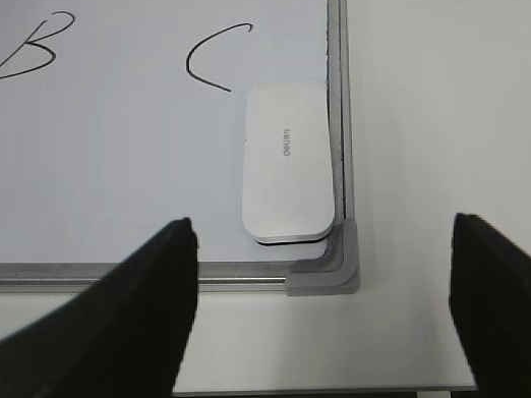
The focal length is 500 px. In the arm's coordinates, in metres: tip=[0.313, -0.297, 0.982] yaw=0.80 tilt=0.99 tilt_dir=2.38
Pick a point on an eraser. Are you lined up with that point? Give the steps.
Eraser: pixel (290, 165)
Where the gripper would land if lowered straight down: (318, 376)
Gap right in the image: about -0.020 m
Gap up in the image: about 0.144 m
Image right, in the arm's axes = (cos(yaw), sin(yaw)) = (cos(0.80), sin(0.80)) = (0.697, 0.717)
Image up, in the arm's axes = (-sin(yaw), cos(yaw)) = (-0.717, 0.697)
Move = gap right * image right + gap up * image up = -0.020 * (0.697, 0.717) + 0.144 * (-0.717, 0.697) = (-0.117, 0.086) m
Target = tip + move = (0.313, -0.297) + (-0.117, 0.086) = (0.196, -0.211) m
Length of the move = sqrt((-0.117)^2 + 0.086^2) = 0.145 m
Lined up (within 0.02 m)? 0.145 >= 0.02, so no
